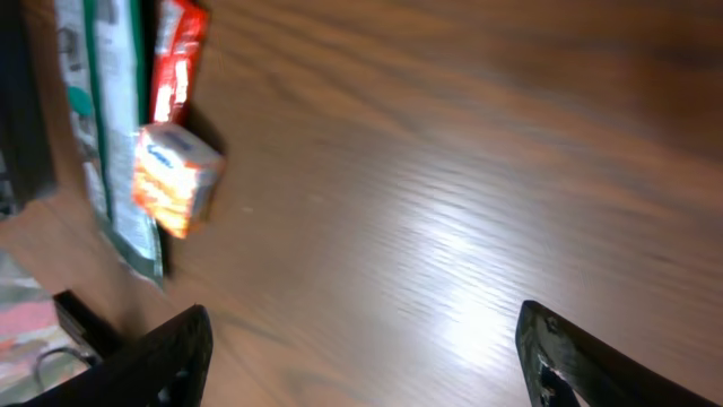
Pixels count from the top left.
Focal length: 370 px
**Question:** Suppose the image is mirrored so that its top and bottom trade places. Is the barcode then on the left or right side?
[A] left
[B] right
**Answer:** A

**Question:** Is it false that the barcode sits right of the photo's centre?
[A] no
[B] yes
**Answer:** B

